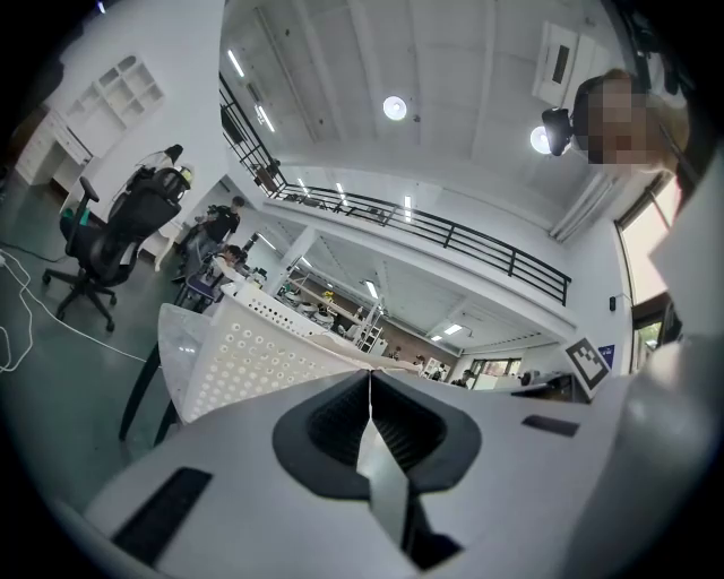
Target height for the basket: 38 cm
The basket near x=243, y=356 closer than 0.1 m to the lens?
No
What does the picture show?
It shows a wide-angle view from a gripper in a large white workspace with a perforated basket, an office chair and several people.
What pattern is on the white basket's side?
Rows of round holes
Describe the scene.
A fisheye view shows a bright, high-ceilinged workspace with a black-railed upper level. A gripper is in the foreground beside a white basket with round holes, and a black office chair stands on the left. A few people are in the room, including one at the upper right whose face is blurred out.
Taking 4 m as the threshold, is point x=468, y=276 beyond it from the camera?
No
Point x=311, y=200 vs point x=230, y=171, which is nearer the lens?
point x=230, y=171
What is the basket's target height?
The basket's target height is 38 cm.
